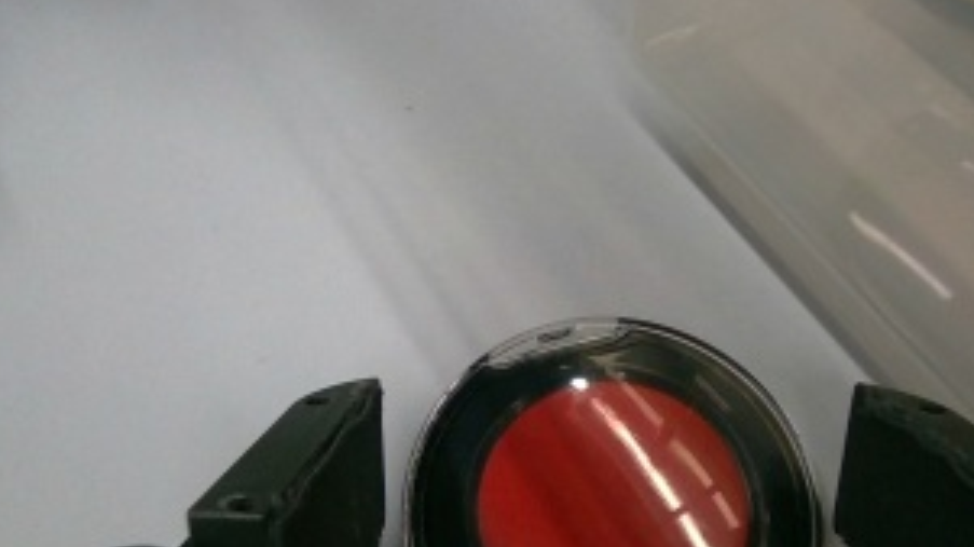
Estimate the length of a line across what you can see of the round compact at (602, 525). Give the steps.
True size ≈ 6.1 cm
Endpoints: (406, 525), (817, 525)
Size in the image = 817 − 406 = 411 px
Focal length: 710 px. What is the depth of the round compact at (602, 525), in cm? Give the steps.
Distance from the camera = focal length × true size ÷ size in the image = 710 × 6.1 ÷ 411 = 10.5 cm
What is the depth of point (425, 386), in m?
0.12
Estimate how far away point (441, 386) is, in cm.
12.2
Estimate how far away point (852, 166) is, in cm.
14.5
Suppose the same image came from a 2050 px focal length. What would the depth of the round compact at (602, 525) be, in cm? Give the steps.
Distance from the camera = focal length × true size ÷ size in the image = 2050 × 6.1 ÷ 411 = 30.4 cm
